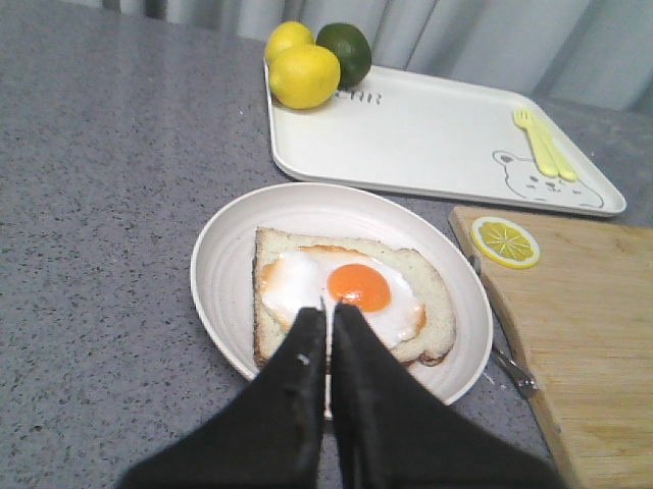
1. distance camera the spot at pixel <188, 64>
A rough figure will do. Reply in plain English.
Close to 557 mm.
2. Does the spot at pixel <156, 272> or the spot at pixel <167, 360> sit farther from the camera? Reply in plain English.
The spot at pixel <156, 272>, I'd say.
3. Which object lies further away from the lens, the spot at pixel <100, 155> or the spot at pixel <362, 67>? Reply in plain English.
The spot at pixel <362, 67> is more distant.
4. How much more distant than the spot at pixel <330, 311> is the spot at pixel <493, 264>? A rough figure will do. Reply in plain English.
Looks like 89 mm.
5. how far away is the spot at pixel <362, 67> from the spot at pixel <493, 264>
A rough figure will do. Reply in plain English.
~296 mm
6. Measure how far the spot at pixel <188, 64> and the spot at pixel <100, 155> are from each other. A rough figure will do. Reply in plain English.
Just about 199 mm.
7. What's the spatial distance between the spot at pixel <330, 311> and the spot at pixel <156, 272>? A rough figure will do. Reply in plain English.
About 117 mm.
